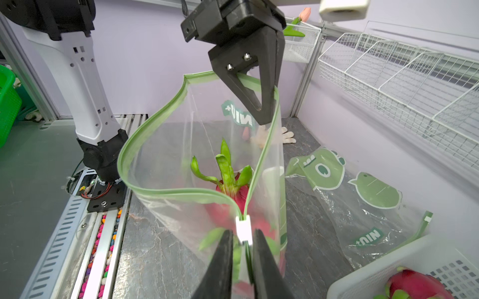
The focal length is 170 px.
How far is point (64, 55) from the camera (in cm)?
26.0
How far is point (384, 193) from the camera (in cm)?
41.5
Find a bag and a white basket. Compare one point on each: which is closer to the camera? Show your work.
Bag: pixel (375, 223), depth ≈ 38.1 cm
White basket: pixel (300, 46), depth ≈ 56.3 cm
Depths: 38.1 < 56.3
Closer to the camera: bag
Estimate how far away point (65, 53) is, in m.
0.260
